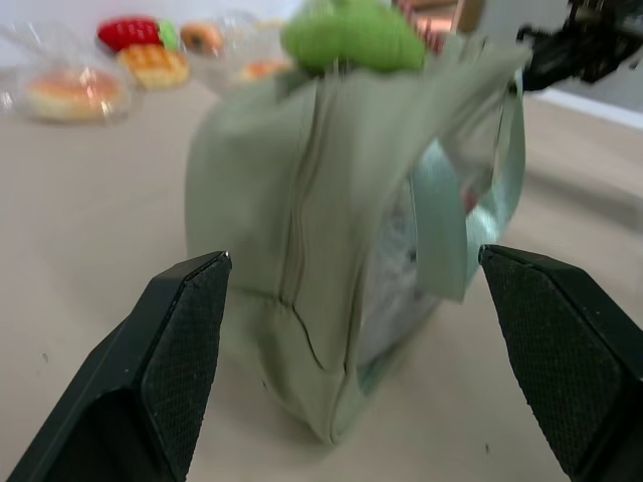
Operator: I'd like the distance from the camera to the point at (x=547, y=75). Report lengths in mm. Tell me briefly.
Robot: 264 millimeters from the camera.
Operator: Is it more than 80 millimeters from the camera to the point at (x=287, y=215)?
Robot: Yes.
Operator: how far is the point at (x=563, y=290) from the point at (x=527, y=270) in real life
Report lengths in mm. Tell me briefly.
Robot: I get 11 millimeters.
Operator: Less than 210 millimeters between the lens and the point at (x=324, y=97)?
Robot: Yes.
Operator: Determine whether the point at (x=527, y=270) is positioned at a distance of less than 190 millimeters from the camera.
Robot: Yes.
